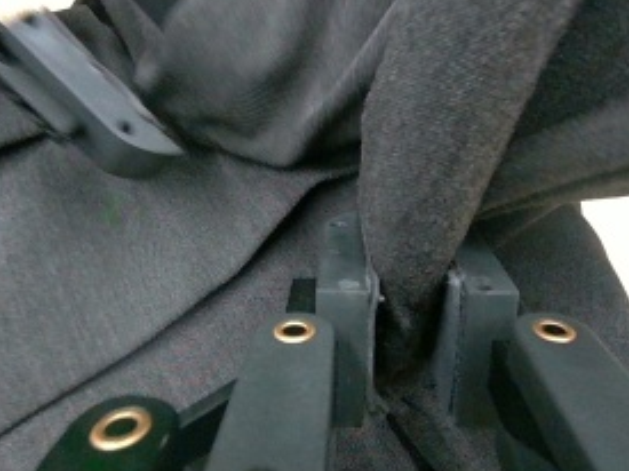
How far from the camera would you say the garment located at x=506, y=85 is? Approximately 0.059 m.
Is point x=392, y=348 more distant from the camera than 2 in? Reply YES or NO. YES
